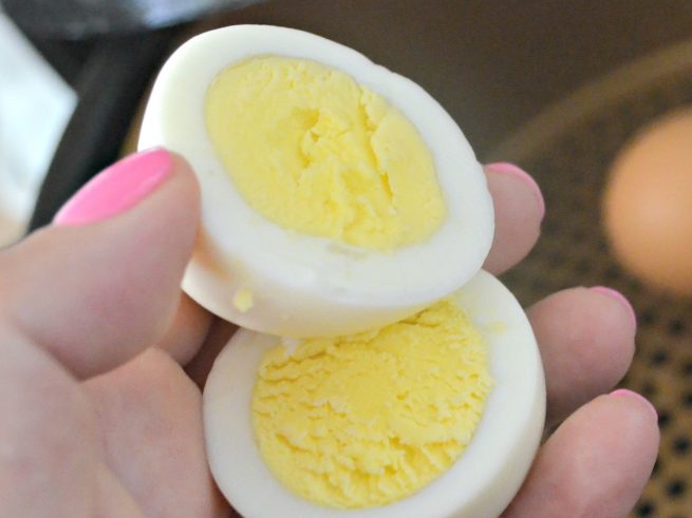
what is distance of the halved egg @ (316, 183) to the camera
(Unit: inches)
roughly 9 inches

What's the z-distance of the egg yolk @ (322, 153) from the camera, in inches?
roughly 9 inches

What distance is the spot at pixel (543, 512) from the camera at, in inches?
roughly 10 inches

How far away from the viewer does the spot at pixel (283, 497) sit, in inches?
roughly 9 inches

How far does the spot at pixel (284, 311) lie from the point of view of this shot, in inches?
roughly 9 inches

